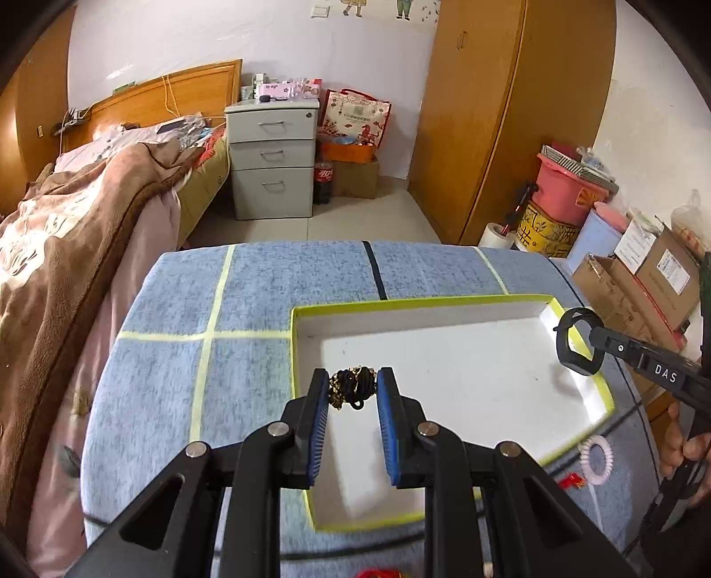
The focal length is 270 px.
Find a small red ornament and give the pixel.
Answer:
[571, 481]

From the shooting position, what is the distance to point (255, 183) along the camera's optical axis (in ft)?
3.636

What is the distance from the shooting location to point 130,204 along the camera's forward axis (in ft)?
1.385

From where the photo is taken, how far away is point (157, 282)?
9.29 inches

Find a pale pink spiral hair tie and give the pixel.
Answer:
(597, 460)

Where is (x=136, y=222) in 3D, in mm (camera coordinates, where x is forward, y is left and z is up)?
(434, 462, 179)

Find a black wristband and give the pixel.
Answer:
[573,343]

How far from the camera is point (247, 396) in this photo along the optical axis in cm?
17.7

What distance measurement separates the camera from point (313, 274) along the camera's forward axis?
0.268 metres

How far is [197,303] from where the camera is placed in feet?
0.745

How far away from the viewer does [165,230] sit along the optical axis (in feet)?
1.752

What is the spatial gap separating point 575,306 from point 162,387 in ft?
1.584

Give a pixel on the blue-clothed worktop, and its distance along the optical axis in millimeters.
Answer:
(249, 293), 243 millimeters

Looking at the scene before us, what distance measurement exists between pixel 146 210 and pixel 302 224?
84.4cm

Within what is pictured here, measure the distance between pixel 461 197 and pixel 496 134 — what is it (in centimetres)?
32.5

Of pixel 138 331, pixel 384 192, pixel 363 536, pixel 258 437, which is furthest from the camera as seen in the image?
pixel 384 192

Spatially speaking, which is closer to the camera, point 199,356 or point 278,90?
point 199,356

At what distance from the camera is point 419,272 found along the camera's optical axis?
11.31 inches

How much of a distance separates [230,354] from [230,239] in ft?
3.597

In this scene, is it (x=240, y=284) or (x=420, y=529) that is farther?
(x=240, y=284)

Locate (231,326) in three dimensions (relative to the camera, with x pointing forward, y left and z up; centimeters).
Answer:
(21.6, 10.1, -1.7)
